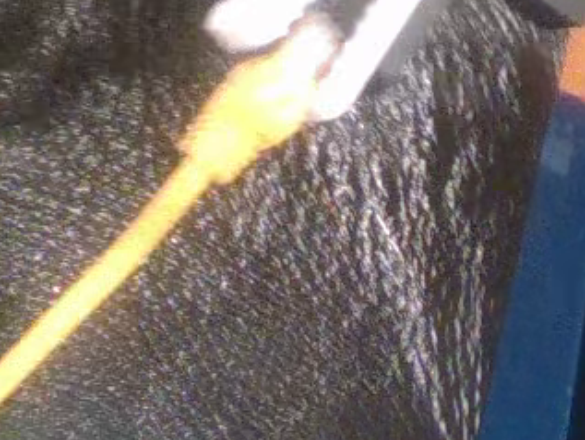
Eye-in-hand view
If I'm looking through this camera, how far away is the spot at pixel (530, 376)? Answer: 68.8 cm
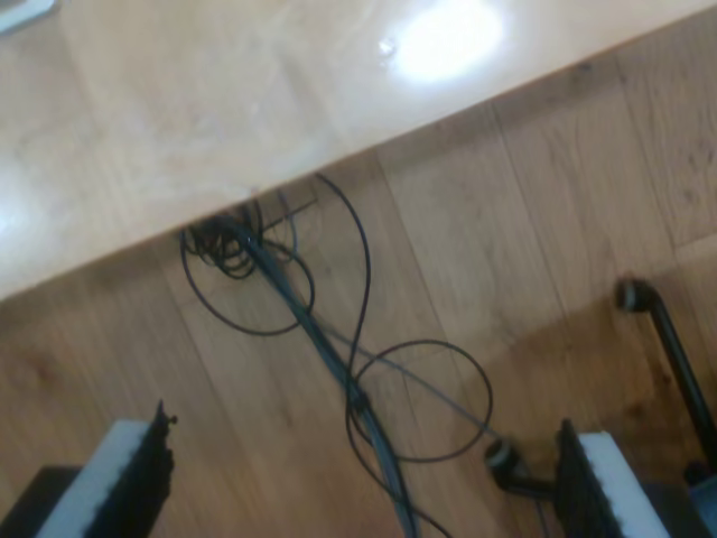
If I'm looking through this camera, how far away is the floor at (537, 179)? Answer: 107.2 cm
